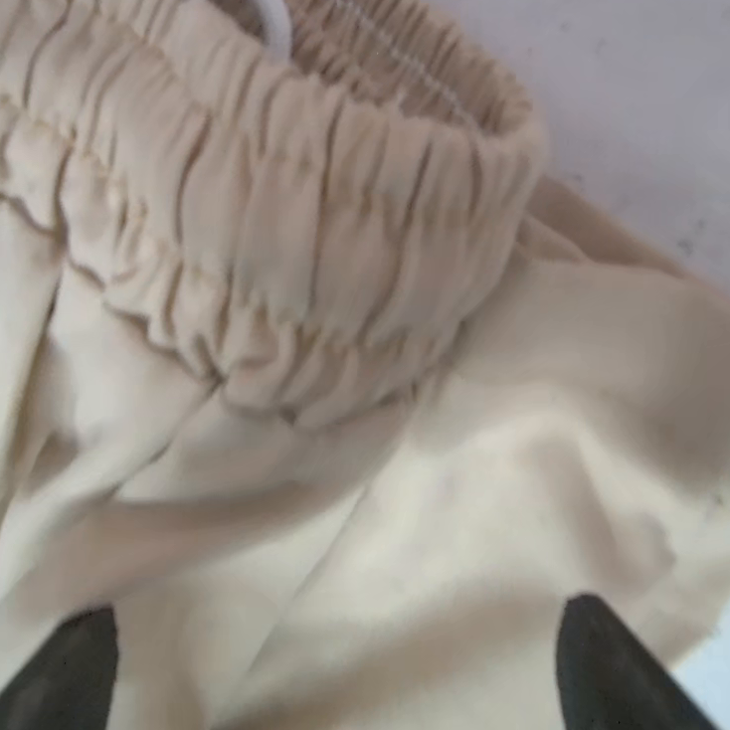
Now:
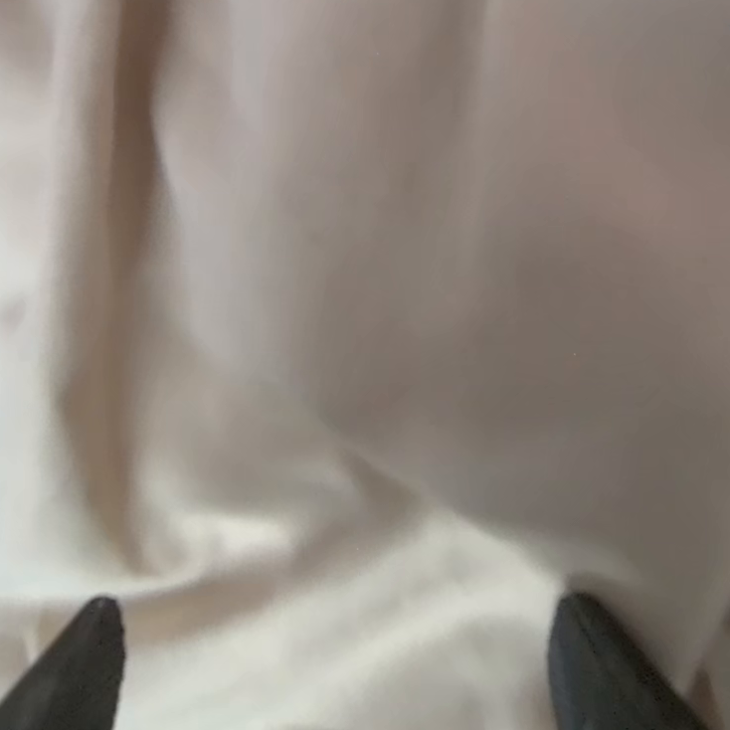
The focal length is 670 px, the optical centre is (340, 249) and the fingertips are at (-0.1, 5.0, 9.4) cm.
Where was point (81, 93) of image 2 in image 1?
[0, 436]
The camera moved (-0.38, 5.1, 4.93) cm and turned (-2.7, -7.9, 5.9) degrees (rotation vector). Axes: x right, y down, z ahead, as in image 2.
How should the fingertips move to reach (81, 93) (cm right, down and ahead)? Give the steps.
In image 1: (0, 436)
Lens distortion: small, but non-square pixels can throw off triangulation
Depth by eye: about 9.5 cm
Right of the camera = (x - centre x) * depth / focal length = (81 - 340) * 9.5 / 670 = -3.7 cm
Down from the camera = (y - centre y) * depth / focal length = (93 - 249) * 9.5 / 670 = -2.2 cm
From the fingertips = (right, down, depth) - fingertips = (-3.7, -2.2, 9.5) - (-0.1, 5.0, 9.4) = (-3.6, -7.2, 0.1) cm
Between the fingers? no
